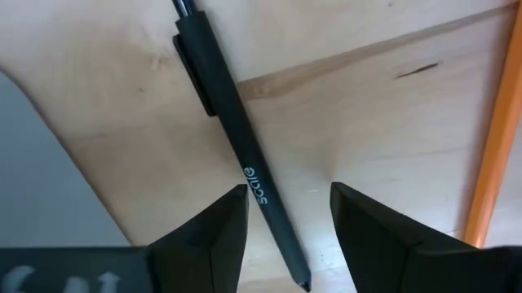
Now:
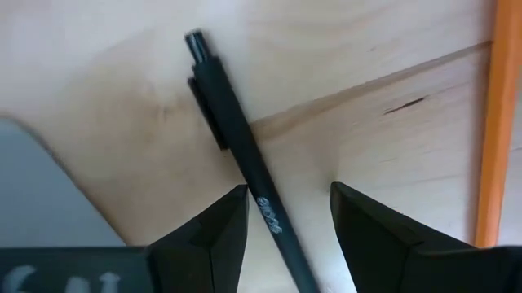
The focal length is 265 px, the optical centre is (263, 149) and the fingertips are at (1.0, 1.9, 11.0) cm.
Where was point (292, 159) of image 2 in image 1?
[286, 123]
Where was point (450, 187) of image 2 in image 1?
[452, 160]
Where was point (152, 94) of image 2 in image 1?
[147, 40]
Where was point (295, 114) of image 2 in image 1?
[292, 74]
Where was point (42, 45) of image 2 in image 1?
out of view
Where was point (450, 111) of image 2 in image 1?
[463, 80]
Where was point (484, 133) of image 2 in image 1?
[494, 104]
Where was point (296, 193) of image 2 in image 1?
[286, 163]
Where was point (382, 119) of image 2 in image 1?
[392, 84]
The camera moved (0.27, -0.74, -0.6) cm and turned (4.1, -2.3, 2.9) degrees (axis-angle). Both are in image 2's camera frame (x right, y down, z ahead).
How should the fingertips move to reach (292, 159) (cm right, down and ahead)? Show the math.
In image 1: (286, 123)
Lens distortion: small
With the camera's turn undone = (286, 123) rotated by (-4.1, 2.3, -2.9) degrees = (296, 141)
Shift in y = 141 - 159 = -18 px
Pixels from centre = 141 - 149 = -8 px
Depth = (focal length * move down - pixels from centre * move ahead) / shift = (265 * (-0.74) - (-8) * (-0.6)) / (-18) = (-196.1 - 4.8) / (-18) = -200.9 / (-18) = 11.2 cm
Right of the camera = (x - centre x) * depth / focal length = (292 - 263) * 11.2 / 265 = 1.2 cm
Down from the camera = (y - centre y) * depth / focal length = (159 - 149) * 11.2 / 265 = 0.4 cm
Offset = (right, down, depth) - fingertips = (1.2, 0.4, 11.2) - (1.0, 1.9, 11.0) = (0.2, -1.5, 0.2) cm
Between the fingers? maybe
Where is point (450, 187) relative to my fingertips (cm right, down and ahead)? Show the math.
In image 1: (452, 160)
Lens distortion: small
With the camera's turn undone = (452, 160) rotated by (-4.1, 2.3, -2.9) degrees = (470, 169)
Shift in x = 470 - 450 = 20 px
Pixels from centre = 470 - 263 = 207 px
Depth = (focal length * move right - pixels from centre * move ahead) / shift = (265 * 0.27 - 207 * (-0.6)) / 20 = (71.55 - (-124.2)) / 20 = 195.75 / 20 = 9.8 cm
Right of the camera = (x - centre x) * depth / focal length = (450 - 263) * 9.8 / 265 = 6.9 cm
Down from the camera = (y - centre y) * depth / focal length = (187 - 149) * 9.8 / 265 = 1.4 cm
Offset = (right, down, depth) - fingertips = (6.9, 1.4, 9.8) - (1.0, 1.9, 11.0) = (5.9, -0.5, -1.2) cm
Between the fingers? no
